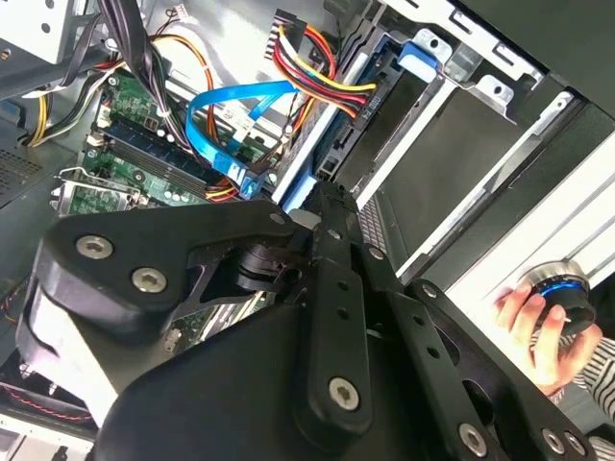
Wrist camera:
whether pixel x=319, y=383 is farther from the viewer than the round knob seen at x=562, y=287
No.

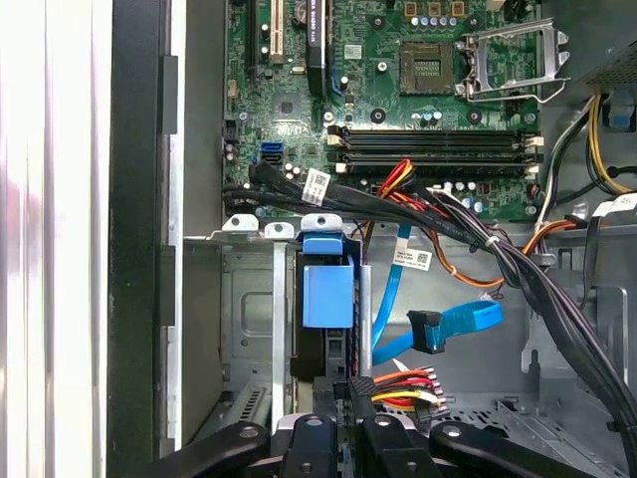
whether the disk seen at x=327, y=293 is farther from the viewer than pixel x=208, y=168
No.

